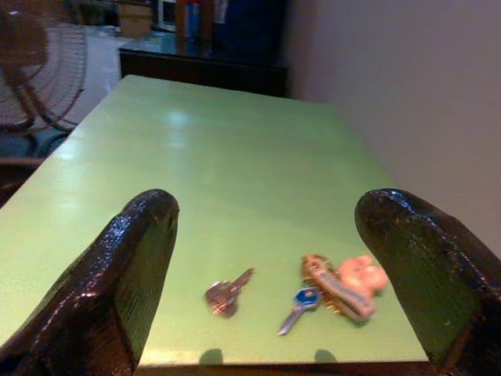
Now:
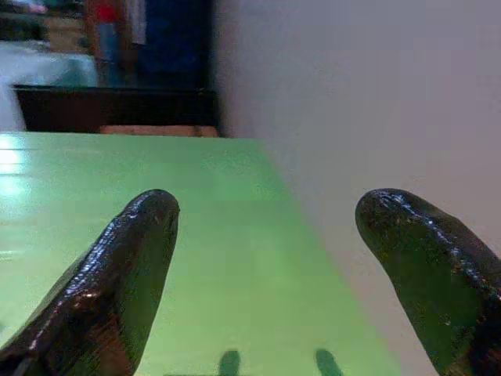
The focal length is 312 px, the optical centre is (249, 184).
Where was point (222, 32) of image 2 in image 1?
[297, 15]
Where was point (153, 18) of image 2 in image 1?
[235, 0]
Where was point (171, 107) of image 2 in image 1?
[244, 80]
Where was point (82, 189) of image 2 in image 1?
[196, 116]
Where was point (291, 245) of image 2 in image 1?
[360, 170]
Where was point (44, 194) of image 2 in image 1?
[169, 115]
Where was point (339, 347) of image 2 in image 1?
hidden
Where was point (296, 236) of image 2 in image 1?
[363, 166]
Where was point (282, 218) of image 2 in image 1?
[352, 155]
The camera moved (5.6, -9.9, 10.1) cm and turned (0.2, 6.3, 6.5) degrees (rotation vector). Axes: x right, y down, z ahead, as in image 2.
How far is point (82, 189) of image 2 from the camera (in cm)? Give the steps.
In image 1: (196, 116)
Lens distortion: small
With the camera's turn undone = (196, 116) rotated by (-0.2, -6.3, -6.5) degrees = (152, 124)
Disparity in x = 152 - 82 = 70 px
Pixels from centre = 152 - 249 = -97 px
Depth = (focal length * move right - pixels from centre * move ahead) / disparity = (312 * 5.6 - (-97) * 10.1) / 70 = (1747.2 - (-979.7)) / 70 = 2726.9 / 70 = 39.0 cm
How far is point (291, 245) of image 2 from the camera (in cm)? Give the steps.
In image 1: (360, 170)
Lens distortion: small
With the camera's turn undone = (360, 170) rotated by (-0.2, -6.3, -6.5) degrees = (321, 161)
Disparity in y = 161 - 245 = -84 px
Pixels from centre = 161 - 184 = -23 px
Depth = (focal length * move down - pixels from centre * move ahead) / disparity = (312 * (-9.9) - (-23) * 10.1) / (-84) = (-3088.8 - (-232.3)) / (-84) = -2856.5 / (-84) = 34.0 cm
